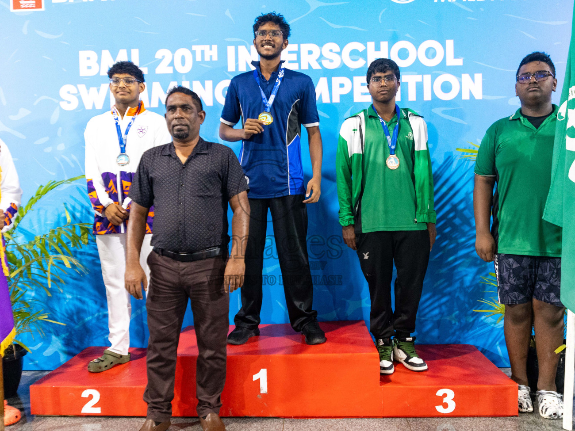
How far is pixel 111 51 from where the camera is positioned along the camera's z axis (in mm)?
3525

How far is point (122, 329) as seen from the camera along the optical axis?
9.74ft

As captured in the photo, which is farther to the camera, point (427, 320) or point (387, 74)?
point (427, 320)

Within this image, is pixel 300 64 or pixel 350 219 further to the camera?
pixel 300 64

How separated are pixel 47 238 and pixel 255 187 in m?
1.44

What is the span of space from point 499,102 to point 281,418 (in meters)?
2.69

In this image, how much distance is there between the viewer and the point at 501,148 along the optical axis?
2.73 meters

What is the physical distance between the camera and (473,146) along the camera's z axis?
3531 millimetres

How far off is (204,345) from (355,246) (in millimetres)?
1099

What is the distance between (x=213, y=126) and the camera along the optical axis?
3.53 m

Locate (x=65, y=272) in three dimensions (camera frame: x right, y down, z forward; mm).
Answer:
(-1717, 437, 3570)

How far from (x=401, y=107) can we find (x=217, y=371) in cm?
221

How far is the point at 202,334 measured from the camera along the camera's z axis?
2.43 m

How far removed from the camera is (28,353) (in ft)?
11.6

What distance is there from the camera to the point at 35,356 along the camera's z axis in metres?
3.56

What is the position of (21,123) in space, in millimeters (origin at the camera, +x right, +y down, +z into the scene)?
(-2056, -707, 3565)

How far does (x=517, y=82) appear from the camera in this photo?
2.72 m

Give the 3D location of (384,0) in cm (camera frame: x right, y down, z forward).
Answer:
(71, -158, 347)

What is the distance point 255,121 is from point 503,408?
2150mm

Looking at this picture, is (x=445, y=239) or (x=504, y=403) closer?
(x=504, y=403)

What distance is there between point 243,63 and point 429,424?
2.71 meters
